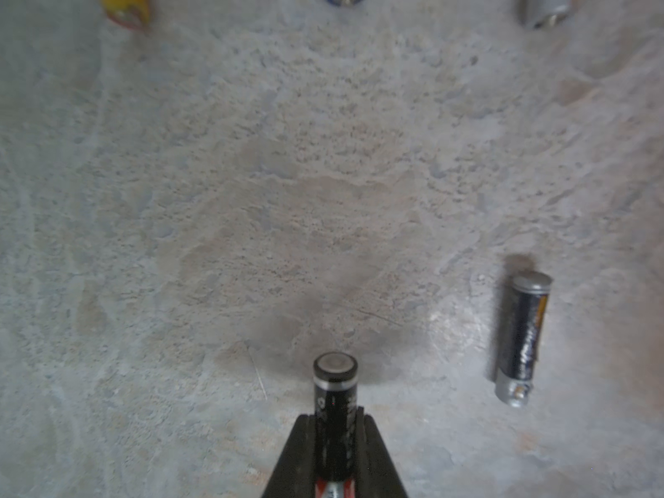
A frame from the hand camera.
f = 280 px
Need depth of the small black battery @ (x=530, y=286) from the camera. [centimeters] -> Close to 8.0cm.
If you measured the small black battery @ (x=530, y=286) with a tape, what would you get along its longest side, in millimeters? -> Estimated 42mm.
